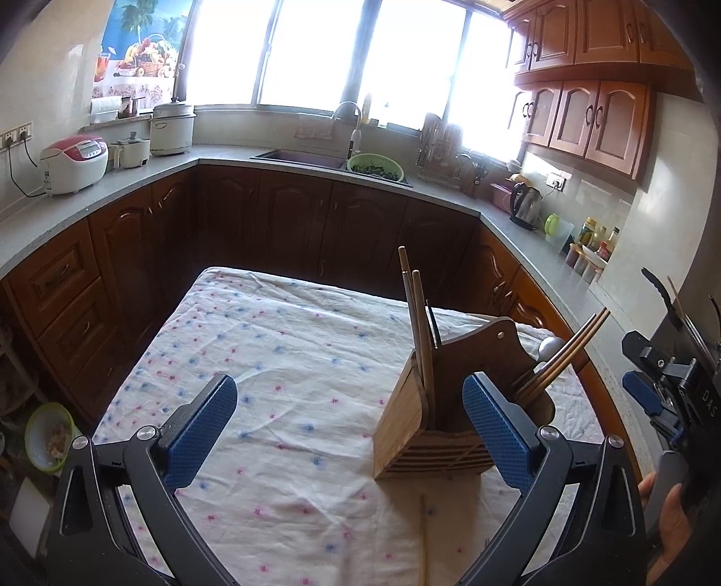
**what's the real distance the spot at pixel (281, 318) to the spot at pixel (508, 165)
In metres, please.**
1.919 meters

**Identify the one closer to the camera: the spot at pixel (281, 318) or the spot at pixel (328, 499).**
the spot at pixel (328, 499)

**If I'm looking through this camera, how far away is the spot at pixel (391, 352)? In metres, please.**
0.411 meters

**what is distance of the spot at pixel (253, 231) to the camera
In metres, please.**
1.348 meters

